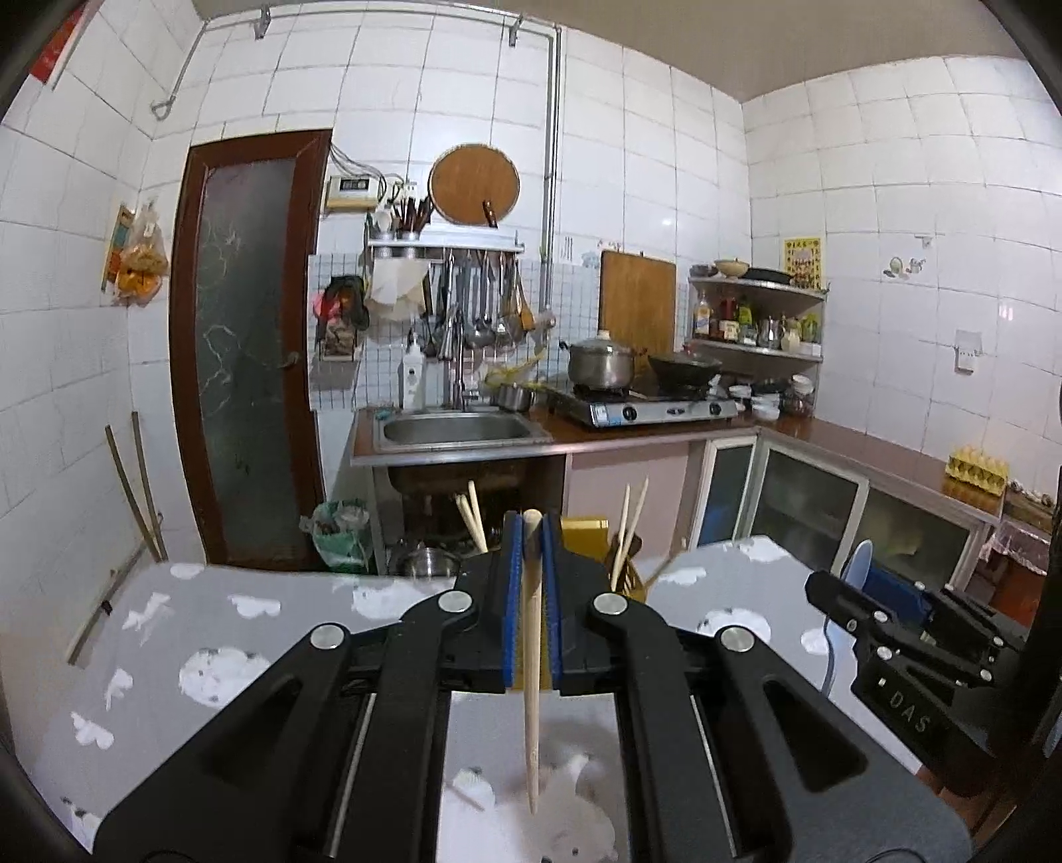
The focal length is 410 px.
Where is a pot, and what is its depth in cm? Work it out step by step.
Position in the image: (599, 364)
Edges: (569, 359), (634, 359)
Size in the image = 634 - 569 = 65 px
True size ≈ 23.1 cm
Depth = focal length * true size / size in the image = 410 * 23.1 / 65 = 145.7 cm
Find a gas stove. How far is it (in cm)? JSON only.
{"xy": [639, 405], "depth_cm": 134.4}
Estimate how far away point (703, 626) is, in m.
0.439
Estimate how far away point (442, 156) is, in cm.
133.4
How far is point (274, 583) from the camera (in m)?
0.451
